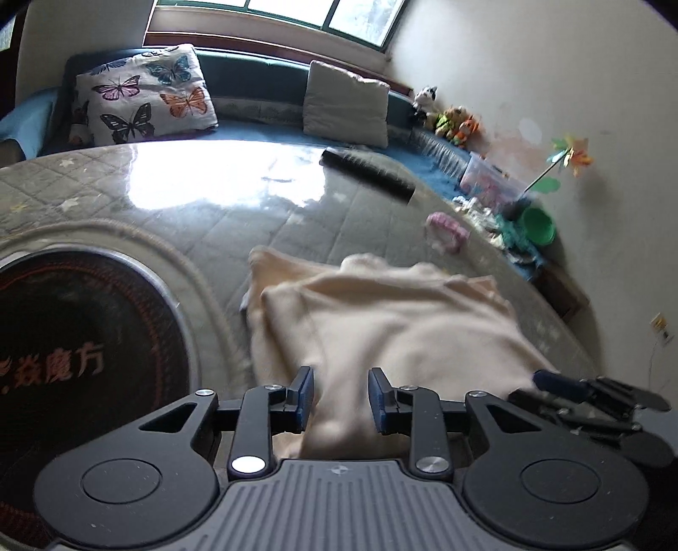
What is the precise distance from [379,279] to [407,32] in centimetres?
297.6

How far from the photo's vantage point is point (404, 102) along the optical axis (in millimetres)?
1883

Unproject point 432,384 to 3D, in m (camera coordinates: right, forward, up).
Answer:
(0.062, 0.203, -0.058)

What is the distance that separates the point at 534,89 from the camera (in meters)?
1.379

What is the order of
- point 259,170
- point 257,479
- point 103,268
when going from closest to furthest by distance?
point 257,479, point 103,268, point 259,170

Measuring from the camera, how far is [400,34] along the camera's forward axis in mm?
2078

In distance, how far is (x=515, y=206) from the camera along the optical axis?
4.992 feet

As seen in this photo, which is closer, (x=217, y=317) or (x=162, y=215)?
(x=217, y=317)

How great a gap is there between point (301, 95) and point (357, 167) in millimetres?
1463

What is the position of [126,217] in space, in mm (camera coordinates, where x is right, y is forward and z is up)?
(-204, 242, 77)

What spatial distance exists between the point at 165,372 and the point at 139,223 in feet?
0.514

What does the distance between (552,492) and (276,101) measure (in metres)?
1.909

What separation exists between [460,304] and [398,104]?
2.104 meters

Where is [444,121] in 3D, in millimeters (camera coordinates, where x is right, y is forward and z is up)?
(728, 1904, 1258)

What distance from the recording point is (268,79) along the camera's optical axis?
139.7 cm

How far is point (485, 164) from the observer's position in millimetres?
1588

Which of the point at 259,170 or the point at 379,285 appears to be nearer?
the point at 379,285

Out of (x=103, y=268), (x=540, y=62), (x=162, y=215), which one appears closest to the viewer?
(x=103, y=268)

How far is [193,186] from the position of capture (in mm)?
312

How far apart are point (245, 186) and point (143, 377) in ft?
0.846

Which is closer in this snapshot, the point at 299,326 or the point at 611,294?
the point at 299,326

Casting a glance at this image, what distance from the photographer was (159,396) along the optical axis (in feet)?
0.523

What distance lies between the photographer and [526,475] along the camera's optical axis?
0.048 meters
